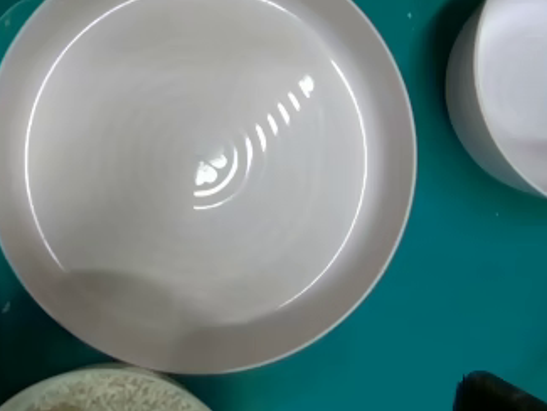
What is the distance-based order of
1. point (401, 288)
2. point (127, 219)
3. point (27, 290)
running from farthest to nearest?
point (401, 288), point (127, 219), point (27, 290)

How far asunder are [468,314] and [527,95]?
0.108 meters

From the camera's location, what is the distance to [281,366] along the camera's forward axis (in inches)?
10.32

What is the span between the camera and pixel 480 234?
0.916 ft

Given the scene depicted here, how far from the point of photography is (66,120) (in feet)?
0.768

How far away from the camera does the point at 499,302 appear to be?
0.282m

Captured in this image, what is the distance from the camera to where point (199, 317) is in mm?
248

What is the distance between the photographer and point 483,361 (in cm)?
28.1

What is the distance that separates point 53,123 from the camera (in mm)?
232

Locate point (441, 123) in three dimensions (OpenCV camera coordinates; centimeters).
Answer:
(7.9, -3.9, 27.5)

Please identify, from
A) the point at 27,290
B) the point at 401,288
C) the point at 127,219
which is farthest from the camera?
the point at 401,288

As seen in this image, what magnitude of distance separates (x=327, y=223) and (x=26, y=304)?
143 mm

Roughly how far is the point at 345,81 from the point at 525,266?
0.127 meters

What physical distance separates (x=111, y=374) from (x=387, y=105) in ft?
0.559

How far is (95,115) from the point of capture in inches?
9.35

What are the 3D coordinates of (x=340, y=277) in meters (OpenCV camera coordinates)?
(0.029, 0.032, 0.254)

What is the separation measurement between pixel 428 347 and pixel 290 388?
2.73 inches

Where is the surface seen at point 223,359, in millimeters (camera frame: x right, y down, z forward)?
(-22, 67, 237)

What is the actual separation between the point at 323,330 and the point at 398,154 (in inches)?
3.32

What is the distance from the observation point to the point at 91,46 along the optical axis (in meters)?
0.234

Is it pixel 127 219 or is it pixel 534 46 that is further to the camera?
pixel 534 46

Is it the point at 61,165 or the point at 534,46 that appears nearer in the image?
the point at 61,165

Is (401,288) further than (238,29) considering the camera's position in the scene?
Yes
